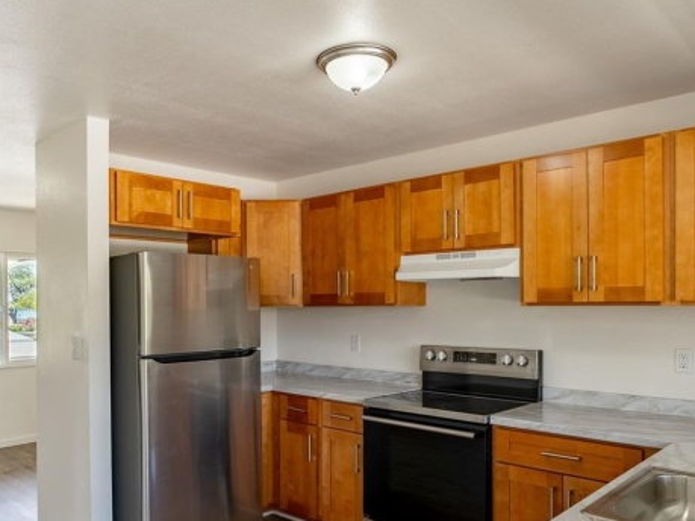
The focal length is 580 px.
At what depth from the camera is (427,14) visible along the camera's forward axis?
217 cm

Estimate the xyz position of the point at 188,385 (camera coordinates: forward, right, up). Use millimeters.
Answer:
(3237, -923, -721)

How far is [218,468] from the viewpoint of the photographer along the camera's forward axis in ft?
11.0

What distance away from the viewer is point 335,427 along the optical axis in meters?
3.60

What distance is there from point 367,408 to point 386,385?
0.64 metres

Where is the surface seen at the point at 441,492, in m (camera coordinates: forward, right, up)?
(3.03, 0.48, -1.22)

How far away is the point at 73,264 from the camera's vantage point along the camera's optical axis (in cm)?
322

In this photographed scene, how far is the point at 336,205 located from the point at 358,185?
0.45m

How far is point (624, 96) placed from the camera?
3132 mm

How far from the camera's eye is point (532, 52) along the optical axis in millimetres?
2543

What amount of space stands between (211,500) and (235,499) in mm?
184

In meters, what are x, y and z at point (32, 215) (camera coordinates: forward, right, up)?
(6.22, -3.51, 0.50)

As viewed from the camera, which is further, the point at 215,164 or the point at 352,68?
the point at 215,164

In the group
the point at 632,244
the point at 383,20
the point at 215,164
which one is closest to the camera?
the point at 383,20

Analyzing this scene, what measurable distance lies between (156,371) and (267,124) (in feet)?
4.94

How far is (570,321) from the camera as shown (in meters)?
3.38

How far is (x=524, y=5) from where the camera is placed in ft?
7.08

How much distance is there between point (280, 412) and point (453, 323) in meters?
1.30

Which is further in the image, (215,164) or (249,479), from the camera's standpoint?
(215,164)

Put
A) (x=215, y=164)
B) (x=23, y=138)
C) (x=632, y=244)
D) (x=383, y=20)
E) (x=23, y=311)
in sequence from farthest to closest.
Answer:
(x=23, y=311) → (x=215, y=164) → (x=23, y=138) → (x=632, y=244) → (x=383, y=20)

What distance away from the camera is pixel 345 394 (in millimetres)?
3621

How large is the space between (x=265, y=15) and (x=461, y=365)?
2.39m

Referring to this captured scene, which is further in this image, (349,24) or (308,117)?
(308,117)
